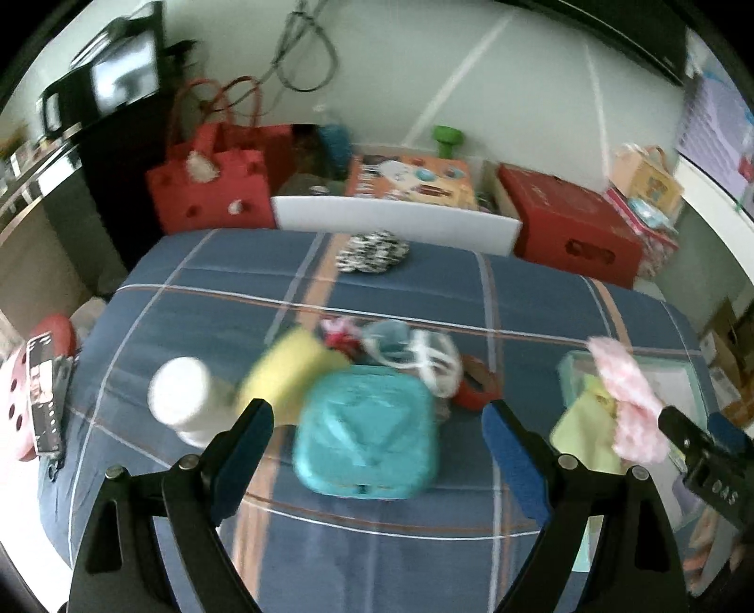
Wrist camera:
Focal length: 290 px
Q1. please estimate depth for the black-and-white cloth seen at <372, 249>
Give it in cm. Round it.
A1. about 35 cm

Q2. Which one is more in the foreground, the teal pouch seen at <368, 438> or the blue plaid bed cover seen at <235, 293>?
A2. the teal pouch

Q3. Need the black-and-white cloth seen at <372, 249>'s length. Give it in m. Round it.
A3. about 0.09 m

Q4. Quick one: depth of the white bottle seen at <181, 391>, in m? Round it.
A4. about 0.15 m

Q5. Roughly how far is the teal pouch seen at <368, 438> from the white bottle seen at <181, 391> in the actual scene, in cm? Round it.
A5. about 12 cm

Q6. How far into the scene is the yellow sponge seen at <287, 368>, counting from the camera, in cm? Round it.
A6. about 17 cm

